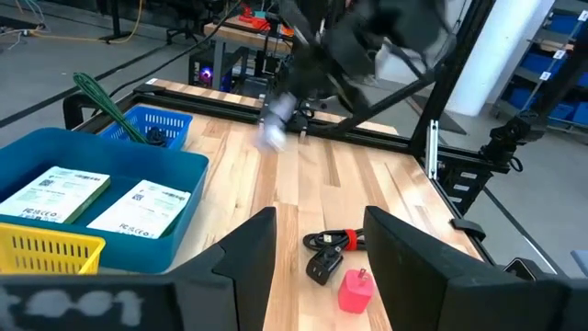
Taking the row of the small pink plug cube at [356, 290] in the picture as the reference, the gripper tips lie above it.
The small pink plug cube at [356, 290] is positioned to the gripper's right.
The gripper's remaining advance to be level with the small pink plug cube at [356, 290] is 18.6 cm.
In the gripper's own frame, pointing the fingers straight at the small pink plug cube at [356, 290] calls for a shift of 6.1 cm to the right and 20.1 cm down.
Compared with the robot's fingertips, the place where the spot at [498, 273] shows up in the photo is lower.
